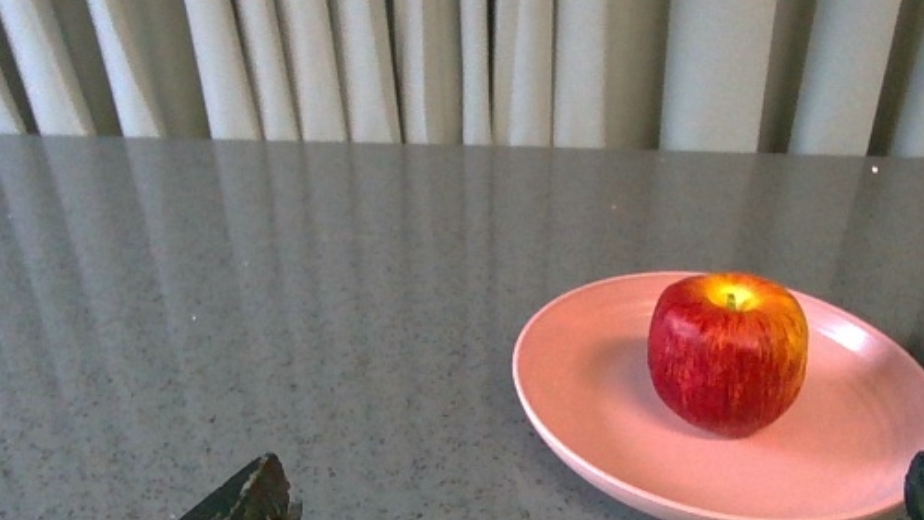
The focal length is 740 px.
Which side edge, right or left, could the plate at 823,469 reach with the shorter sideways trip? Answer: Right.
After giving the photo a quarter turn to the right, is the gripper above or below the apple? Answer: Above.
